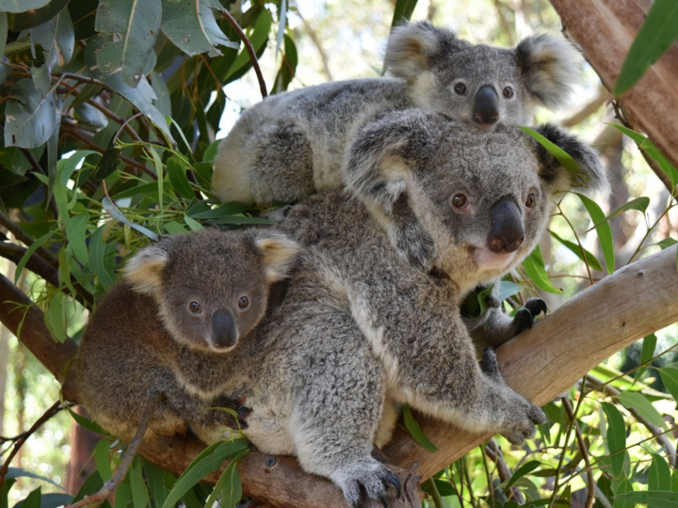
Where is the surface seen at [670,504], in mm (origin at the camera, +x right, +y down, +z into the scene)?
(1043, 788, 2337)

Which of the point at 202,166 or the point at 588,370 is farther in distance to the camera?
the point at 202,166

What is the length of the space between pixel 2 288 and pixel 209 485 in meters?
1.18

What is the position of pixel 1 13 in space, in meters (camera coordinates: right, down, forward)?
(-0.94, -0.67, 2.06)

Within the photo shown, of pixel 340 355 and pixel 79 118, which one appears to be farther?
pixel 79 118

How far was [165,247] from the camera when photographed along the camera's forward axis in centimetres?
257

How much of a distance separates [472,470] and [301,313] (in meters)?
1.74

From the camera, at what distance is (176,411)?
2500 mm

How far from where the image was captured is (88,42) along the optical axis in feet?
8.09

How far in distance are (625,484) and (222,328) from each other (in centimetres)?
161

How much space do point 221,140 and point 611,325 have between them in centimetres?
183

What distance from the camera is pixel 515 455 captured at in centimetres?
437

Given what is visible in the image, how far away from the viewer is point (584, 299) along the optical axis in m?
2.48

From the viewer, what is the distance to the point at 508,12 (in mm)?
12608

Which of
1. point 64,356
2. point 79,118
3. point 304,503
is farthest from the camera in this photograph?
point 79,118

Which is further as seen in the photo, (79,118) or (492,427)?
(79,118)

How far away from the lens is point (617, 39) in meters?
1.56

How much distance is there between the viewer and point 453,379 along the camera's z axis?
246 centimetres

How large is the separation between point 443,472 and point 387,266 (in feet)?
4.13

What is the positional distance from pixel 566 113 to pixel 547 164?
27.1 feet

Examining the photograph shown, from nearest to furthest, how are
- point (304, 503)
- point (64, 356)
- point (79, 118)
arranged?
point (304, 503) < point (64, 356) < point (79, 118)

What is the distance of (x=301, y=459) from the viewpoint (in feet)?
8.16

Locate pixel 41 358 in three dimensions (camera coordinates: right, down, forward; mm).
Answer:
(-1230, 435, 3054)
